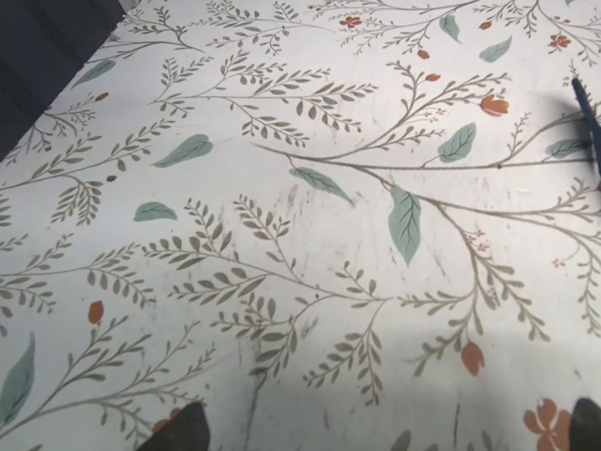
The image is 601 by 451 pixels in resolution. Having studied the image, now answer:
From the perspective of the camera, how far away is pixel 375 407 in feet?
0.410

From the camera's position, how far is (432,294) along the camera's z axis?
0.139m

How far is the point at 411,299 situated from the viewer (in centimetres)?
14.0

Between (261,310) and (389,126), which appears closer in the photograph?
(261,310)

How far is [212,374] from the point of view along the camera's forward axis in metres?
0.149

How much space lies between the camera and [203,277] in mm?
173

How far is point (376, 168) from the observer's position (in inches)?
7.11

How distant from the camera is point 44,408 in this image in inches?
6.37

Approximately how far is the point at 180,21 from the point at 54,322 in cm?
22.5

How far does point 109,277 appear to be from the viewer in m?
0.187

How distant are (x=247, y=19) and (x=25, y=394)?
247 millimetres

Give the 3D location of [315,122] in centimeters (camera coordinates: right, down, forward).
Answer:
(1.0, -5.5, 21.0)

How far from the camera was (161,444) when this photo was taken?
89 millimetres

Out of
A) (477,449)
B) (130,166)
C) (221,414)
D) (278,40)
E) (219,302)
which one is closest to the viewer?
(477,449)

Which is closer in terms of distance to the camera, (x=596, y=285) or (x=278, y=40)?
(x=596, y=285)

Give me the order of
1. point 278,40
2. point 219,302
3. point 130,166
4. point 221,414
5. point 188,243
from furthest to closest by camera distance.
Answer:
point 278,40 > point 130,166 > point 188,243 > point 219,302 > point 221,414

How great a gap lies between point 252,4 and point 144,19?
0.086m

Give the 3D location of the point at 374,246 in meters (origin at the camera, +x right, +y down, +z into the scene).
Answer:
(0.033, 0.009, 0.158)

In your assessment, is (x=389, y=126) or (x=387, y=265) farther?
(x=389, y=126)

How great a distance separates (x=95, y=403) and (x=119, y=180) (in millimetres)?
108

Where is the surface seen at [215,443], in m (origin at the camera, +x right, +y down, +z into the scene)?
(-0.026, 0.069, 0.136)

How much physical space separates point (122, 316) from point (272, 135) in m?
0.107

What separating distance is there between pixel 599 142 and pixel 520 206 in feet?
0.174
